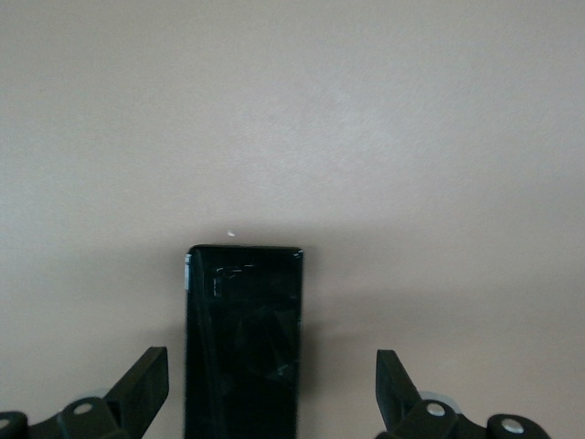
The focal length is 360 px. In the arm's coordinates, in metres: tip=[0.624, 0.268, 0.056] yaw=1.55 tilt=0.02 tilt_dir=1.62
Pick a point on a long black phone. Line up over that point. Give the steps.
Long black phone: at (244, 343)
Where the gripper would land: (276, 318)
Error right in the picture ≈ -0.020 m
Error up in the picture ≈ -0.014 m
Picture right, in the arm's axes = (cos(yaw), sin(yaw)) = (cos(1.55), sin(1.55)) = (0.021, 1.000)
Picture up, in the arm's axes = (-sin(yaw), cos(yaw)) = (-1.000, 0.021)
Move = error right × picture right + error up × picture up = -0.020 × (0.021, 1.000) + (-0.014) × (-1.000, 0.021) = (0.014, -0.020) m
Goal = tip + move = (0.624, 0.268) + (0.014, -0.020) = (0.638, 0.248) m
Distance to move = √(0.014² + (-0.020)²) = 0.024 m
Lined up before the move (within 0.02 m)? 0.024 ≥ 0.02, so no
